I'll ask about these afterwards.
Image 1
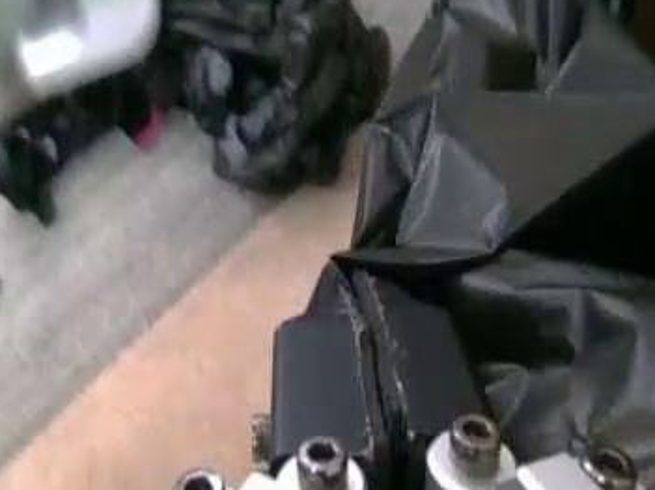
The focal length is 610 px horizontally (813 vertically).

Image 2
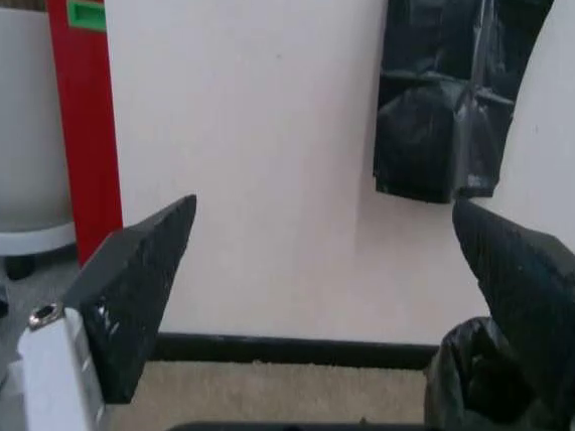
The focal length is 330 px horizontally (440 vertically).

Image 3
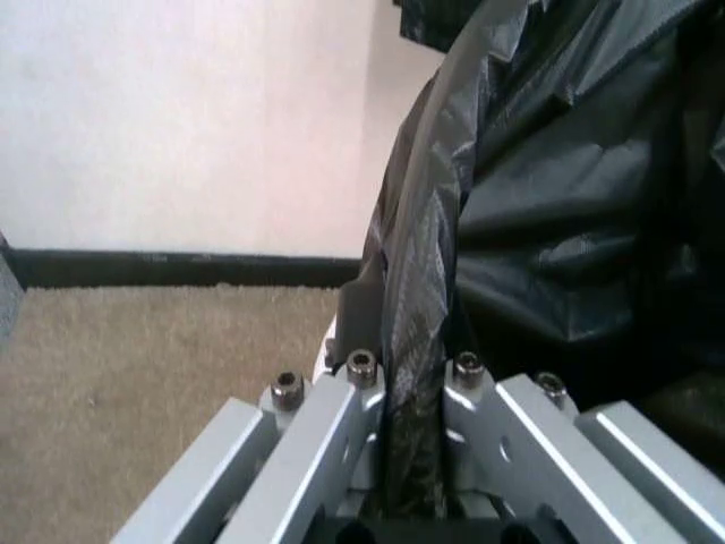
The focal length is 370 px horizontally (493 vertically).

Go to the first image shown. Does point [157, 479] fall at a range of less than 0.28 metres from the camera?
Nope
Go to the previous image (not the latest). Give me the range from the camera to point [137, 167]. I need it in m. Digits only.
0.60
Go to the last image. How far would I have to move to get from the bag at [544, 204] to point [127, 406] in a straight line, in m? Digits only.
0.52
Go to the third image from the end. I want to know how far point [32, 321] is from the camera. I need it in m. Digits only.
0.81
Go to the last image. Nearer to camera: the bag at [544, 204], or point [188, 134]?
bag at [544, 204]
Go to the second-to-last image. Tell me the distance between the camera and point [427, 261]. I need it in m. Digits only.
0.69
